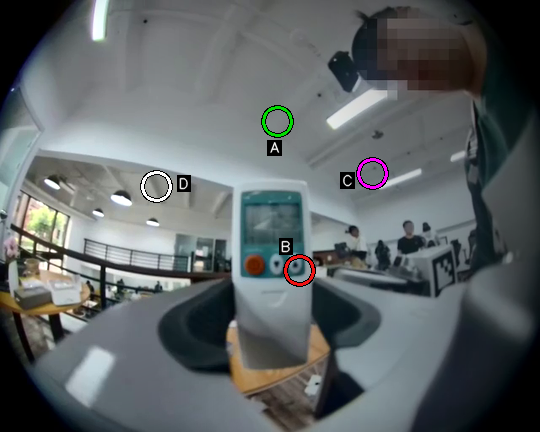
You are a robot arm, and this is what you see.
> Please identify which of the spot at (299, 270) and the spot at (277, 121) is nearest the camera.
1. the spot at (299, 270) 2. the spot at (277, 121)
1
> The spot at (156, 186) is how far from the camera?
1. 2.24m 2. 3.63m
2
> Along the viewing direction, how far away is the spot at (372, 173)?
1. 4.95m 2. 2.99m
2
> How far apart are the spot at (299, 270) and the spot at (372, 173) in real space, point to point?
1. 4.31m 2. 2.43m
1
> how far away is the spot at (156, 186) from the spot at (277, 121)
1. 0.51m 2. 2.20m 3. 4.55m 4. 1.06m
3
